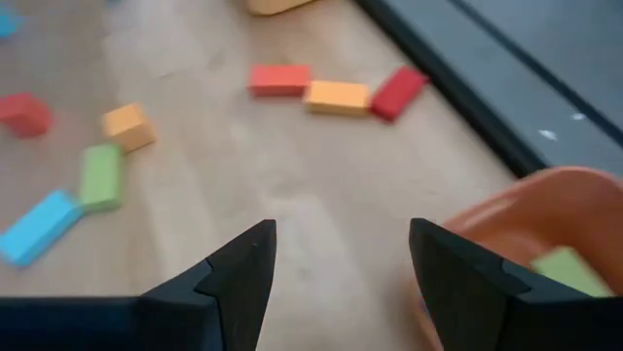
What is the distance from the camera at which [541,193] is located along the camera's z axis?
0.670ft

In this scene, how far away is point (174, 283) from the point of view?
64mm

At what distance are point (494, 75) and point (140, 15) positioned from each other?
1504 millimetres

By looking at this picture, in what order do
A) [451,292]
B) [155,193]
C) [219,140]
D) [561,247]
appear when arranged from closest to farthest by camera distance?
[451,292] < [561,247] < [155,193] < [219,140]

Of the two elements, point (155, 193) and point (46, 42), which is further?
point (46, 42)

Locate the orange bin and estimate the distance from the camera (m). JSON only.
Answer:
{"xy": [526, 229], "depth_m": 0.244}

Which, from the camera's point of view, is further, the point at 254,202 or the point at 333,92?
the point at 333,92

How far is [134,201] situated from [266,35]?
235mm

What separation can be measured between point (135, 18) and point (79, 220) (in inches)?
10.73

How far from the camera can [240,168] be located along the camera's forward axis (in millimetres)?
294

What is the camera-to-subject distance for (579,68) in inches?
56.52

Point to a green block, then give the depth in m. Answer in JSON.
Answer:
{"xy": [569, 268], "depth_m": 0.209}

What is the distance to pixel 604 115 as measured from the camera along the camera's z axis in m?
1.322

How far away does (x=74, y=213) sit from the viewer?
27.0cm

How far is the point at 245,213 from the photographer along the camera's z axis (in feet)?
0.898

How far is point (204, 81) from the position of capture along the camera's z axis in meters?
0.346

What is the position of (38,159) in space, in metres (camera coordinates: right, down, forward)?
(-0.270, -0.017, 0.309)

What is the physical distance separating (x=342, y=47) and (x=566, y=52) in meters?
1.681

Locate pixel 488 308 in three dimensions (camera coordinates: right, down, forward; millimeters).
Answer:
(37, 27, 66)
